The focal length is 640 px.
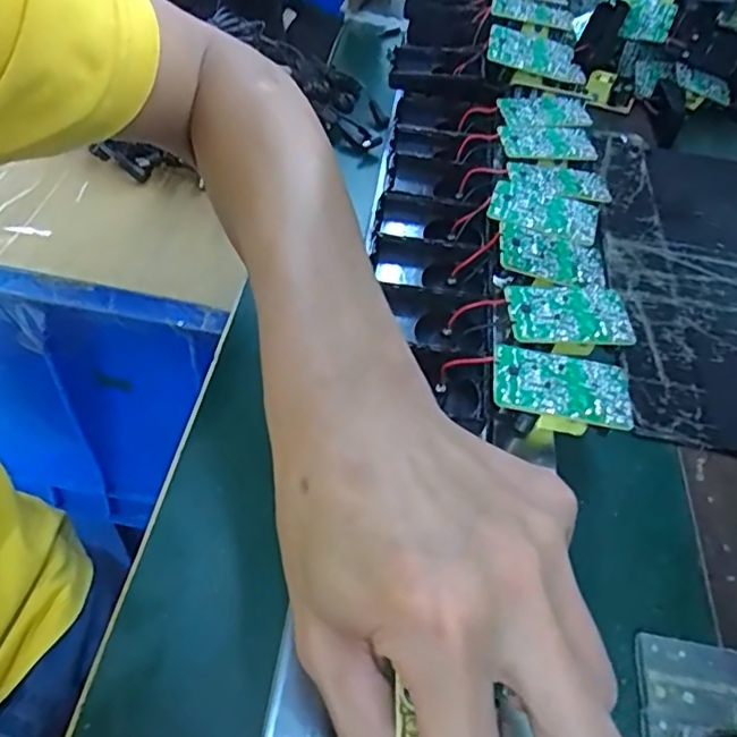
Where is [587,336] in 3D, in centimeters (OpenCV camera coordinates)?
(11.3, -1.7, 32.7)

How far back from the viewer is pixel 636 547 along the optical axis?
13.81 inches

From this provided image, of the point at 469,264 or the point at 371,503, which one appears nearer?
the point at 371,503

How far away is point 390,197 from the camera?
41.6cm

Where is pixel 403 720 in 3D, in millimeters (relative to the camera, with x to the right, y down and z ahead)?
(10, 105, 190)

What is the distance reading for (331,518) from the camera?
18.5 cm

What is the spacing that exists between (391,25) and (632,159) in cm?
33.3

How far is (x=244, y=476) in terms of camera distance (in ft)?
1.21

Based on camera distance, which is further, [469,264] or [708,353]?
[708,353]

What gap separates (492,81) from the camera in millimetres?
492

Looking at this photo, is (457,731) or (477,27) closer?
(457,731)

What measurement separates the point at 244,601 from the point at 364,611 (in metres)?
0.17

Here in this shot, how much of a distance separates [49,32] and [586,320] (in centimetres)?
27.7

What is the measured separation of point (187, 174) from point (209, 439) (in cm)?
28.6

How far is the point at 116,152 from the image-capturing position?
1.790 ft

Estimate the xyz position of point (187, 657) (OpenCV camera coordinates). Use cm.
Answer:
(-8.4, 13.4, 29.6)

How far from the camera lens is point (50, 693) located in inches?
14.67

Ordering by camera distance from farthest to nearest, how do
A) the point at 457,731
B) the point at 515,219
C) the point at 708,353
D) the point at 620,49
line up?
the point at 620,49
the point at 708,353
the point at 515,219
the point at 457,731

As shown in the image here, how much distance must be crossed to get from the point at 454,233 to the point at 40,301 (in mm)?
300

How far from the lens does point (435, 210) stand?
0.41 metres

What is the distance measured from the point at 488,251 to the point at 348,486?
0.22 metres

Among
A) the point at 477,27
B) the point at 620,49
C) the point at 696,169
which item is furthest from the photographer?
the point at 620,49

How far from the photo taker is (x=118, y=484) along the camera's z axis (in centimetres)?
68.6
